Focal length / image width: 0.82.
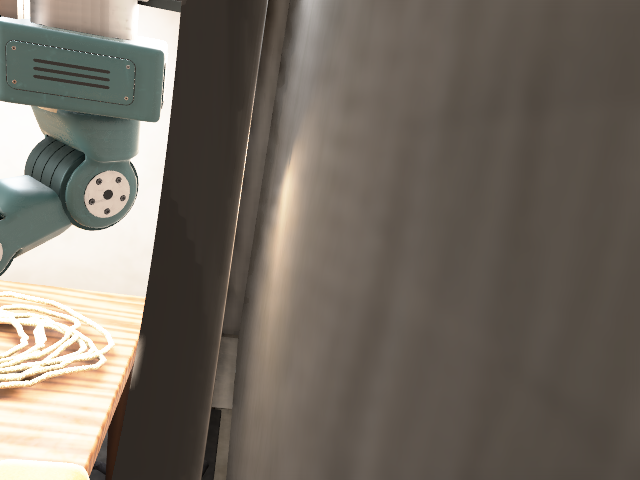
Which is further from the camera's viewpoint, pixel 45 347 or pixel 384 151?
pixel 45 347

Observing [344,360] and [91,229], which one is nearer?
[344,360]

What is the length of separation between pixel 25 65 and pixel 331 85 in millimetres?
358

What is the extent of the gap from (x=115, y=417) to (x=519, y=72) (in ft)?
6.73

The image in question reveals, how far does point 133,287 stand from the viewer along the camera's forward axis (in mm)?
3281

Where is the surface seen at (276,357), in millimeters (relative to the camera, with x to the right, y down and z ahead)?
(-75, 203, 911)

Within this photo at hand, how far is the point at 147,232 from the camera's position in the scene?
315.6cm

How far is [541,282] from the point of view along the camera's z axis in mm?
167

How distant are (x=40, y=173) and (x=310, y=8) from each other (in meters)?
0.81

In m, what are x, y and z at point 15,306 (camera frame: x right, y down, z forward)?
(-0.925, 0.202, 1.597)

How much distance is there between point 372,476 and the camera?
30.7 centimetres

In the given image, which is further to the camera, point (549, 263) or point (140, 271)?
point (140, 271)

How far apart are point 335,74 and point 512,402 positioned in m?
0.57

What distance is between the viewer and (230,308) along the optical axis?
3.12m

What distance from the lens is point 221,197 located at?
7.7 cm

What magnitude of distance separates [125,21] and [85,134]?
0.437ft

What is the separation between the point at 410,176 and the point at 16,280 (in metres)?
3.46

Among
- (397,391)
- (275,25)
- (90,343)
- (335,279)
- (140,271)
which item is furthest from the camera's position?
(140,271)

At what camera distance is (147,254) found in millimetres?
3209

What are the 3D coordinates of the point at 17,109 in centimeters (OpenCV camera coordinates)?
(-162.7, -70.2, 282.9)

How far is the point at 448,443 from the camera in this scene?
216mm

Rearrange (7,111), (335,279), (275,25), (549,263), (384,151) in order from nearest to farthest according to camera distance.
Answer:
(549,263), (384,151), (335,279), (275,25), (7,111)

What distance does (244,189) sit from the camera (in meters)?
2.86
